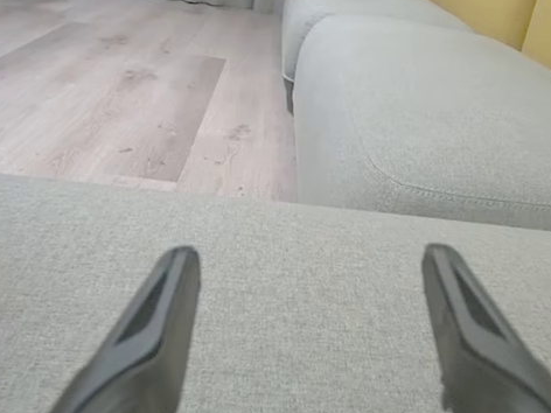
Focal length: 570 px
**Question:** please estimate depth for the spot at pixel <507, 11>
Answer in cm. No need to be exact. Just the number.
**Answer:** 168

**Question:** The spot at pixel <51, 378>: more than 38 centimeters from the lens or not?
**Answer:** No

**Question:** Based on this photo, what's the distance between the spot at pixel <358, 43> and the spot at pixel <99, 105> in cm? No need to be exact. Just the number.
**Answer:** 84

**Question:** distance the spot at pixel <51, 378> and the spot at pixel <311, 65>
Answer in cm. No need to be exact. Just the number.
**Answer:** 110

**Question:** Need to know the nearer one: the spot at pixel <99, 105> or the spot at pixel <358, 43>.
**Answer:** spot at pixel <358, 43>

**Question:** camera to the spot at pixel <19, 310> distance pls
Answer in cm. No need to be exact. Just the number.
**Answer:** 28

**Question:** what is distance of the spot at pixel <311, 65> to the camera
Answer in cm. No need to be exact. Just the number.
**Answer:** 126

